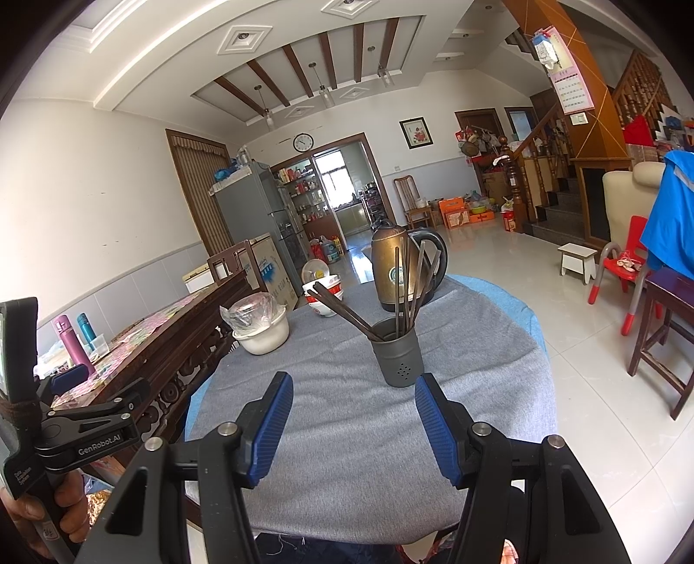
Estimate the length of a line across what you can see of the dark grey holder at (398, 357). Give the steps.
Real size ≈ 12.3 cm
Edge pixels: (385, 319), (411, 385)
Size in pixels = sqrt((411 - 385)^2 + (385 - 319)^2) = 71 px
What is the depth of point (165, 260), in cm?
185.9
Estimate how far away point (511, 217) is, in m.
2.772
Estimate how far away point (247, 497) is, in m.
0.300
